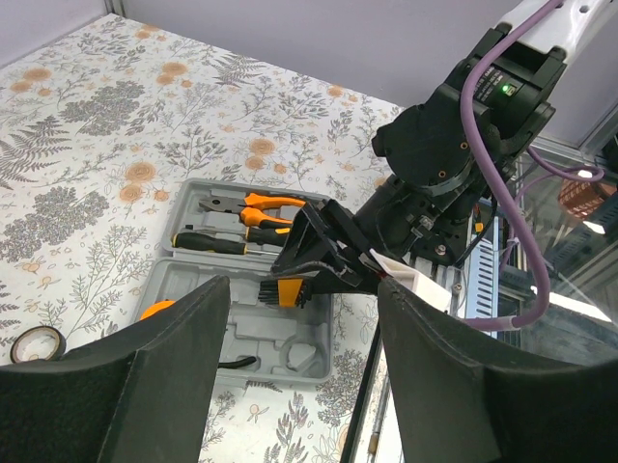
Which direction, left or right, do you sweep the tape measure at (42, 342) to get it farther from the gripper, as the camera sees it?
left
From the camera's view, if a tape measure were pulled out from the gripper to reach the tape measure at (42, 342), which way would it extend, right or left?
left
